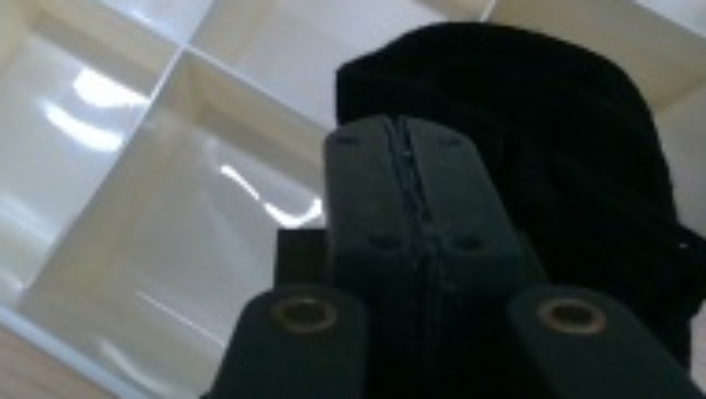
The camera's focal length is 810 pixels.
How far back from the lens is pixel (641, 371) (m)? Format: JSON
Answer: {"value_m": 0.065}
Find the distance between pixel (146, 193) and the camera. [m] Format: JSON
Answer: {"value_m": 0.214}
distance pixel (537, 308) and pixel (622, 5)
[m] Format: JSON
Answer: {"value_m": 0.138}
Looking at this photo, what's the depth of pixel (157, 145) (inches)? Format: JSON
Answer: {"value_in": 7.8}
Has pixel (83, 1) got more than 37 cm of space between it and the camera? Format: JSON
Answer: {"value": false}
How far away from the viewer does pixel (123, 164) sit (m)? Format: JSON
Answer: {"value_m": 0.183}
